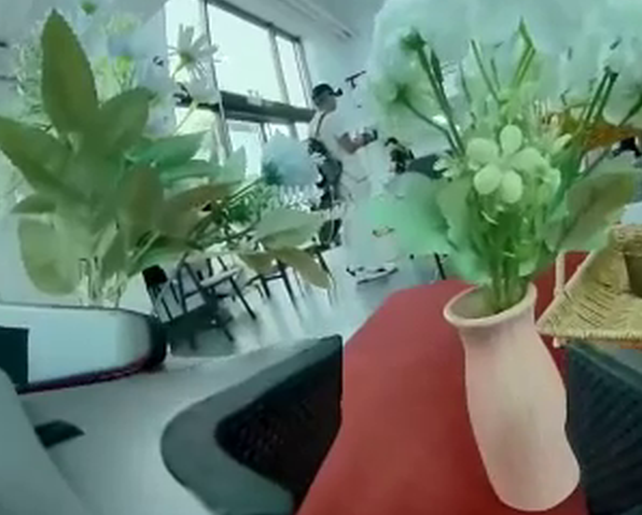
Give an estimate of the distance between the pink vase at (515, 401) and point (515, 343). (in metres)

0.03

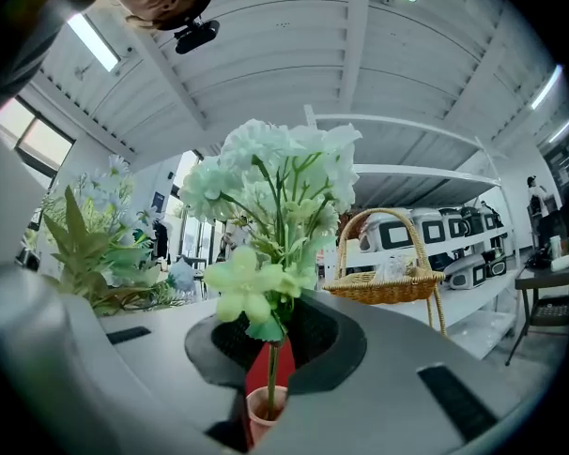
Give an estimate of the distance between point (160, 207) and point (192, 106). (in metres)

2.46

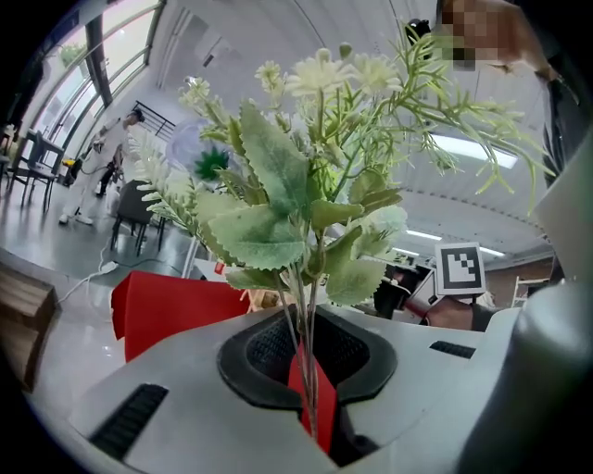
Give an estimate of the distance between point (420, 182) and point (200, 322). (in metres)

3.22

